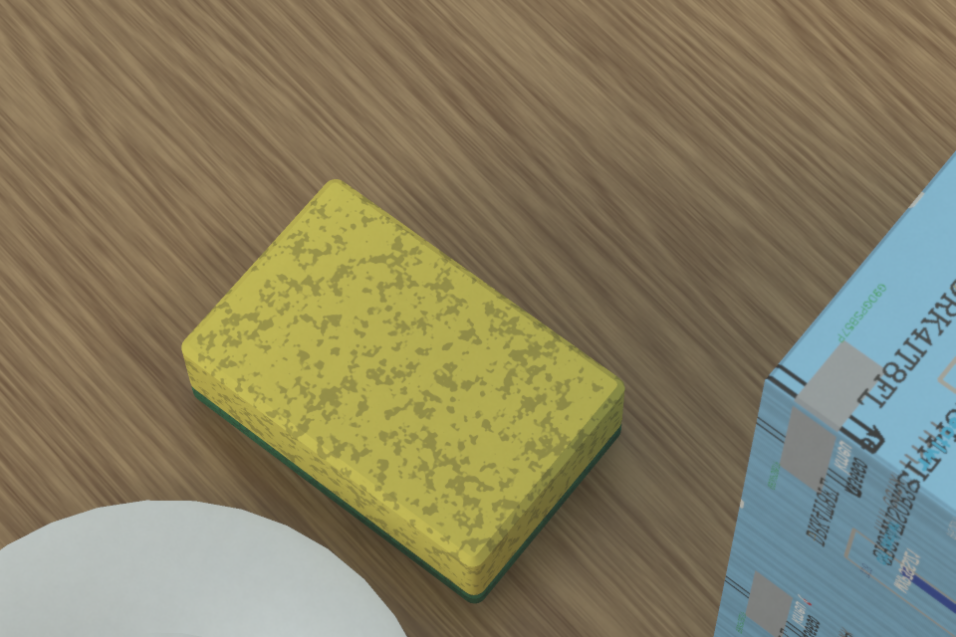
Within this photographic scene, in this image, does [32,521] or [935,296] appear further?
[32,521]

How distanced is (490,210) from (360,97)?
5.1 cm

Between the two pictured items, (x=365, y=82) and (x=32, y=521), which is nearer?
(x=32, y=521)

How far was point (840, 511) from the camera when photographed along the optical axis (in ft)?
1.894

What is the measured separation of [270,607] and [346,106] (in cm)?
15.2

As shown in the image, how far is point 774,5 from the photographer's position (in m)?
0.820

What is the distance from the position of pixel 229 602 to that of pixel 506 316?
0.102m

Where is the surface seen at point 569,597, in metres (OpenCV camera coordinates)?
(0.024, 0.072, 0.749)

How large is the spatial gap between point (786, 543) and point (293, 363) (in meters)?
0.175

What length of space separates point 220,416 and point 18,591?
0.073 m

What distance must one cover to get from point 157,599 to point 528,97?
0.178 m

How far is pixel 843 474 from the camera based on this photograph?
1.841 ft

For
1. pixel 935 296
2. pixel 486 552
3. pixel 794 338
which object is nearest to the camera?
pixel 935 296

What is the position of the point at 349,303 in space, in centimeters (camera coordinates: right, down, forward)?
(-3.3, -0.4, 74.9)

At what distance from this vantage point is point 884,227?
31.16 inches

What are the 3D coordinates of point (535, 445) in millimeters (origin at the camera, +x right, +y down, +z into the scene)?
(14, 32, 732)

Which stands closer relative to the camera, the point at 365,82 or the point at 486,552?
the point at 486,552

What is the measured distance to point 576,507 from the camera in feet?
2.492

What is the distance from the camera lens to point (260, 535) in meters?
0.741

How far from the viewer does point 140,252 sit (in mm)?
791

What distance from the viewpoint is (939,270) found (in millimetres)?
560

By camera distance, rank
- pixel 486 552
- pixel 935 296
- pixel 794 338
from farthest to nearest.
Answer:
pixel 794 338, pixel 486 552, pixel 935 296

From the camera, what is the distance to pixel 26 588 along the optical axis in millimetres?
738
